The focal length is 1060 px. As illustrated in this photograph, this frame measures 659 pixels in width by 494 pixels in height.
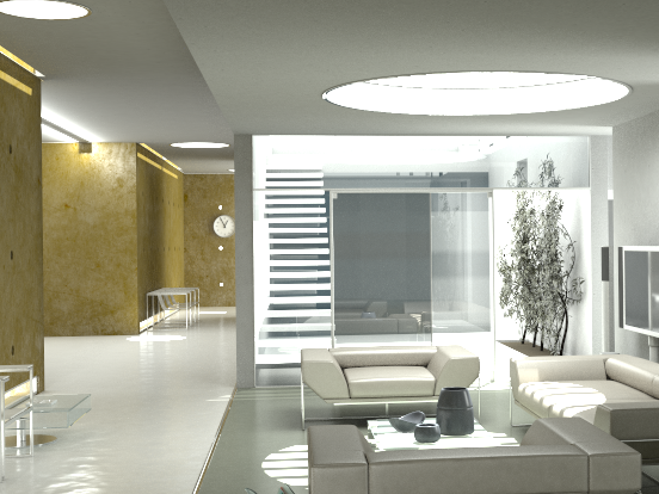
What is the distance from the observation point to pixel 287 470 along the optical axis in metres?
7.19

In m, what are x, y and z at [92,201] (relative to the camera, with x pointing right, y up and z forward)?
(-4.00, 0.78, 18.46)

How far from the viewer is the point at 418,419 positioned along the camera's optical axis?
24.5ft

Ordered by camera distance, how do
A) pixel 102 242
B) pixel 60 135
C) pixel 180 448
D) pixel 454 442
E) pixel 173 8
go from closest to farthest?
1. pixel 173 8
2. pixel 454 442
3. pixel 180 448
4. pixel 60 135
5. pixel 102 242

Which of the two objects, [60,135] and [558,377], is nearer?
[558,377]

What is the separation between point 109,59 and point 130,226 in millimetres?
8445

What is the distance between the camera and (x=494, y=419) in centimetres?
900

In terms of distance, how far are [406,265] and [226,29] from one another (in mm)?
5938

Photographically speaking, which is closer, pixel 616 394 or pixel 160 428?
pixel 616 394

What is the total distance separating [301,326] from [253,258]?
890 mm

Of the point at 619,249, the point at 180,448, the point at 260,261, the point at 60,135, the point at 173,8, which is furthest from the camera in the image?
the point at 60,135

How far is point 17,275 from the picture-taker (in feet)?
34.5

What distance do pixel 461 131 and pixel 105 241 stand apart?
9018 mm

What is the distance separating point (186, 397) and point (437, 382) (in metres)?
3.09

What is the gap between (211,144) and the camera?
1949 cm

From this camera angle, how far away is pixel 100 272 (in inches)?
727

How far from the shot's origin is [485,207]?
37.6ft

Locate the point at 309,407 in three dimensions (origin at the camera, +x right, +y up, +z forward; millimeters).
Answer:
(-178, -1496, 9933)

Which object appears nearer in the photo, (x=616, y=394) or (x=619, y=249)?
(x=616, y=394)

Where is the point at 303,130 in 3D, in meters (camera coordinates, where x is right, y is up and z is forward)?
(-0.26, 1.21, 11.04)

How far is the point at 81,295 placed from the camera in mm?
18453

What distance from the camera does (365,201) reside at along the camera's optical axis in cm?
1143

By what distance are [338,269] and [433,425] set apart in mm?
4527
